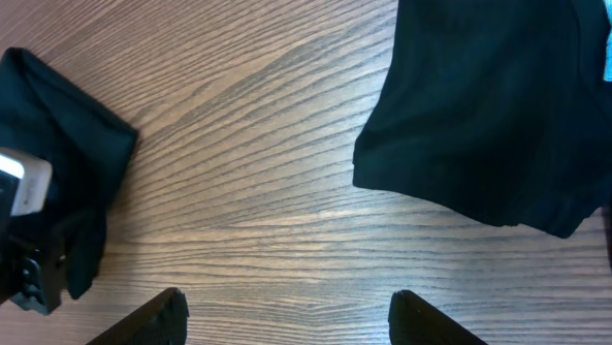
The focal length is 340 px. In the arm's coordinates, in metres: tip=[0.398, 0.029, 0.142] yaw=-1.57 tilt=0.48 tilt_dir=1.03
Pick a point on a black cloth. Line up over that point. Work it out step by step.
Black cloth: at (40, 118)
Where the gripper would land: (377, 198)
Error right in the picture ≈ -0.344 m
Error up in the picture ≈ 0.053 m
Picture right, in the arm's axes = (cos(yaw), sin(yaw)) = (cos(-1.57), sin(-1.57)) = (0.001, -1.000)
Picture up, in the arm's axes = (-sin(yaw), cos(yaw)) = (1.000, 0.001)
Move = error right × picture right + error up × picture up = -0.344 × (0.001, -1.000) + 0.053 × (1.000, 0.001) = (0.053, 0.344) m
Target = tip + move = (0.398, 0.029) + (0.053, 0.344) = (0.451, 0.373) m
Distance to move = √(0.053² + 0.344²) = 0.348 m
Already lined up (within 0.02 m)? 0.348 ≥ 0.02, so no
